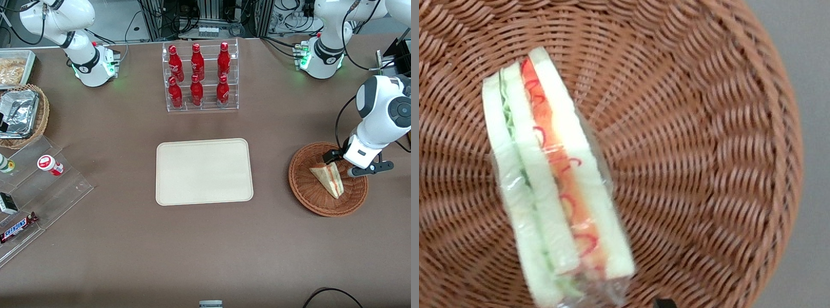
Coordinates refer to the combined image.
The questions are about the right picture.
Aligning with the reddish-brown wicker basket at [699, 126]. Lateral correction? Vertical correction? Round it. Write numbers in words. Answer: Right by ten centimetres / up by six centimetres
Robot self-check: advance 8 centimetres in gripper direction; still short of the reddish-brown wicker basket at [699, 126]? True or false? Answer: True
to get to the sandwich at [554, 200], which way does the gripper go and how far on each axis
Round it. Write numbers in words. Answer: Right by one centimetre / up by four centimetres / forward by three centimetres
